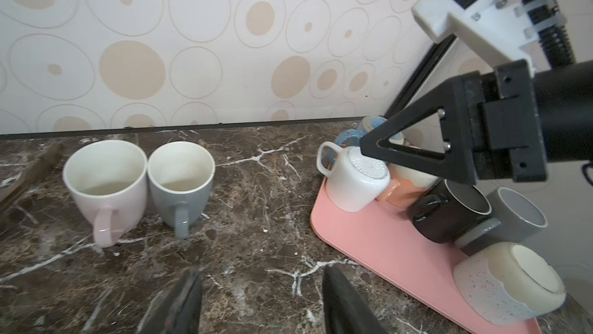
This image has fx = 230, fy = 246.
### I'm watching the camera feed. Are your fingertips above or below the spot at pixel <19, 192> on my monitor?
below

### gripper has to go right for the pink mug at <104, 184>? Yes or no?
no

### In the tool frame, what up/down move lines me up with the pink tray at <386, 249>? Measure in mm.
241 down

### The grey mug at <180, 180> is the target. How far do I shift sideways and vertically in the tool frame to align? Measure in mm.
114 to the left, then 103 down

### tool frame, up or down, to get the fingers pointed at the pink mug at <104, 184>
down

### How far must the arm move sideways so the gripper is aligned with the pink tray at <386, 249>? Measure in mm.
219 to the right

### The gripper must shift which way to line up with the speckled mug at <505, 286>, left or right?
right

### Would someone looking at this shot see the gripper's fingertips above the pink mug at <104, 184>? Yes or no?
no

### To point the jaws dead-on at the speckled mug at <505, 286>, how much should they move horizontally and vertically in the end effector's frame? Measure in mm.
348 to the right, then 225 down

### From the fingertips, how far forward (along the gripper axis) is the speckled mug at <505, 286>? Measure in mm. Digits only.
147

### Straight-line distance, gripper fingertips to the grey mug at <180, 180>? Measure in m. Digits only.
0.269

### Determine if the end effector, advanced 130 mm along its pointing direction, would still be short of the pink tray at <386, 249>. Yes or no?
yes

